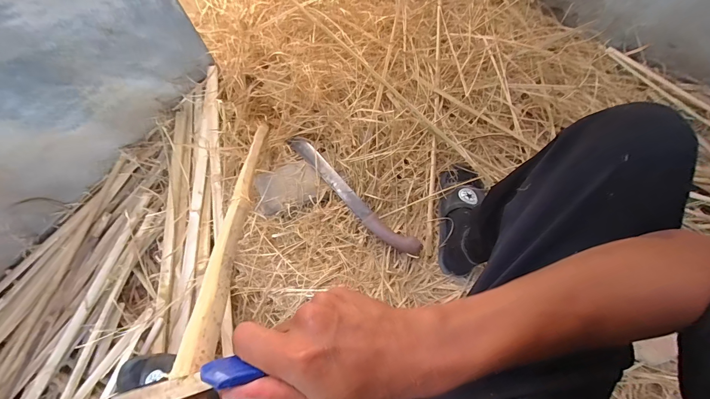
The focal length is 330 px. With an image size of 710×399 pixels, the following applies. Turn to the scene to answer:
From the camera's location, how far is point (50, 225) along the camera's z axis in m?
0.738

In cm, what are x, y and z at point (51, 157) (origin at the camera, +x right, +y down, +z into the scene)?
(-64.5, -8.9, 69.3)

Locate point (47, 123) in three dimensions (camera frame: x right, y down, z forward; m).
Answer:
(-0.614, -0.152, 0.650)

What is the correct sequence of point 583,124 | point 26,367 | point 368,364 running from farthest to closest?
point 26,367 → point 583,124 → point 368,364

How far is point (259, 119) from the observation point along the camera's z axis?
34.01 inches

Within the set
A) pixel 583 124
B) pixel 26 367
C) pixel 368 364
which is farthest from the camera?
pixel 26 367

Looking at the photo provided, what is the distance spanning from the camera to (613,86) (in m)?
0.874

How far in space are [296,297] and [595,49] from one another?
103.8cm

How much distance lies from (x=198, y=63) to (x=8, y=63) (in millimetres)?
363

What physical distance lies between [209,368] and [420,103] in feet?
2.259

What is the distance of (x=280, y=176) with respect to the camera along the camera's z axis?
76.1 centimetres

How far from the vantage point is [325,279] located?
0.707m

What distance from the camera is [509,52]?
2.546 ft

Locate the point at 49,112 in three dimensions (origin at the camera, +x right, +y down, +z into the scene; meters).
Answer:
(-0.601, -0.171, 0.642)

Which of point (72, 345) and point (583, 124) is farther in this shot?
point (72, 345)

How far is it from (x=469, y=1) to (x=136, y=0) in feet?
2.528

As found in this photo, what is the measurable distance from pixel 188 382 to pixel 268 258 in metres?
0.560

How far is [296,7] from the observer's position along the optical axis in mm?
811

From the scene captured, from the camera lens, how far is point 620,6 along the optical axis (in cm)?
82.0

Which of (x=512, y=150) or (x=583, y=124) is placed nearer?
(x=583, y=124)

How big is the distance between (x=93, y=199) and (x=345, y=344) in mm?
857

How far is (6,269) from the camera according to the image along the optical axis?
0.744 m
